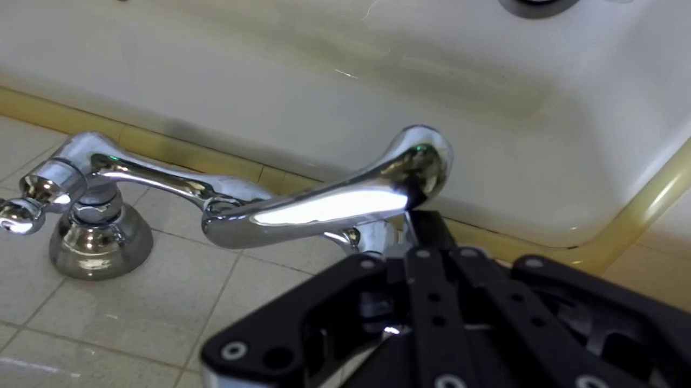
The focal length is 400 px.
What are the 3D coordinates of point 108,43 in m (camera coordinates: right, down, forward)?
(-0.286, -0.182, 0.474)

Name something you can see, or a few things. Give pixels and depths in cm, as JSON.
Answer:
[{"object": "nozzle", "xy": [329, 205], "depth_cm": 18.6}]

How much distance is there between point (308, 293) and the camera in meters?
0.105

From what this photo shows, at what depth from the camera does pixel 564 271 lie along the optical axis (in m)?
0.115

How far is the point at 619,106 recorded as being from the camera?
0.429 meters

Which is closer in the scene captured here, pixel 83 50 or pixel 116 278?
pixel 116 278

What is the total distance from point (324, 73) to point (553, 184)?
32.0 cm

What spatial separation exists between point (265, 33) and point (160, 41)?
0.132 meters

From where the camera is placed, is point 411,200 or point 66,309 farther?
point 66,309

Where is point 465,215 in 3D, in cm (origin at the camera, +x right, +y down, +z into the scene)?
(13.3, 2.2, 44.8)

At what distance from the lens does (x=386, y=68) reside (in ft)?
1.716

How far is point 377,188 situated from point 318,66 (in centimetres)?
40.4

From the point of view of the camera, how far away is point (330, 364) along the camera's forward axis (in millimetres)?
106

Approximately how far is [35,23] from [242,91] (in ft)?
0.782

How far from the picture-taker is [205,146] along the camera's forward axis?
1.420ft

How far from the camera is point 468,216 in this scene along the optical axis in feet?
1.469

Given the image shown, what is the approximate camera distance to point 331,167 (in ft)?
1.440

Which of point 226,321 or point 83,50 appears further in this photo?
point 83,50
